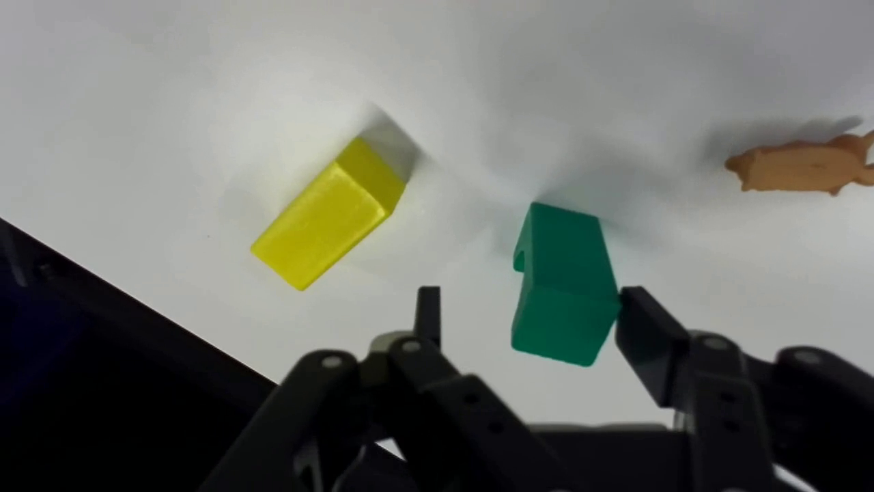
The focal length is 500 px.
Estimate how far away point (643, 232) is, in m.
0.212
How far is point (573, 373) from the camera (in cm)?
26.0
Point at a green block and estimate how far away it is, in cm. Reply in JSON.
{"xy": [569, 298], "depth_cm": 16.2}
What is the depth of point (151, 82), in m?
0.207
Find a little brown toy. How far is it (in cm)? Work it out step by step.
Location: (799, 166)
Edges: (798, 141), (805, 190)
Apparent span = sqrt((805 - 798)^2 + (190 - 141)^2) = 49 px
Physical span: about 1.8 cm
Depth = focal length * physical span / apparent span = 500 * 1.8 / 49 = 18.4 cm
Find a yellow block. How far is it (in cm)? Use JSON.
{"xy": [350, 197], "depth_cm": 18.8}
